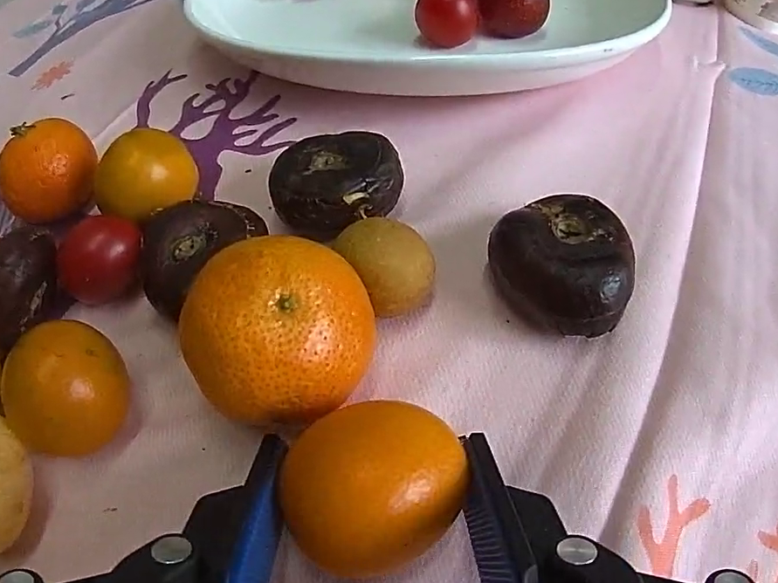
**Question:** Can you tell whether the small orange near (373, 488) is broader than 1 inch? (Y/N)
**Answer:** Y.

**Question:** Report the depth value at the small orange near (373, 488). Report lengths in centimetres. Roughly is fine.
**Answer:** Around 10 centimetres.

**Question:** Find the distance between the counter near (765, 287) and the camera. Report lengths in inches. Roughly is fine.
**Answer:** Around 6 inches.

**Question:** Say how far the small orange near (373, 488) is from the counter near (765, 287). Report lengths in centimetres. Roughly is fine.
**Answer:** Around 14 centimetres.

